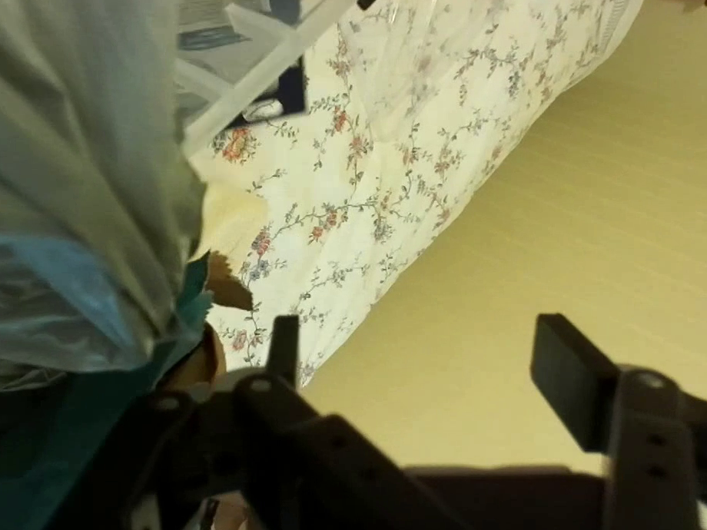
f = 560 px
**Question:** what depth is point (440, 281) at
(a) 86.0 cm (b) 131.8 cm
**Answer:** b

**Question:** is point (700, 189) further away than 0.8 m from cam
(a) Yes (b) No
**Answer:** a

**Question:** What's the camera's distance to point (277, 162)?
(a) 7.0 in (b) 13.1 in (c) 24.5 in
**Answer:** c

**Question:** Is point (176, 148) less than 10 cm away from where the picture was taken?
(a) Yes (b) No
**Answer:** a

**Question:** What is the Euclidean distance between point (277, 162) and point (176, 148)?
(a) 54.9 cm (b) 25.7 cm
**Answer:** a

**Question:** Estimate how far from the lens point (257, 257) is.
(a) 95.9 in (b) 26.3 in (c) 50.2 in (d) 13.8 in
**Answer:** b

